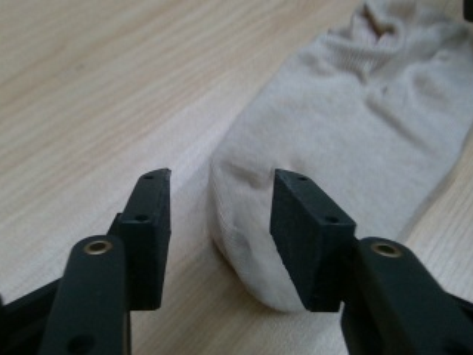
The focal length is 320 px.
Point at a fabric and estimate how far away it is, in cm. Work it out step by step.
Location: (356, 120)
Opposite edges: (268, 84), (418, 212)
Size in pixels = √((418 - 268)² + (212 - 84)²) = 197 px
True size ≈ 8.4 cm
Depth = focal length · true size / size in pixels = 320 · 8.4 / 197 = 13.6 cm
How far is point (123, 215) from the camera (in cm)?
7.6
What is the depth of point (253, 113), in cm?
14.0
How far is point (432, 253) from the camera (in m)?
0.128
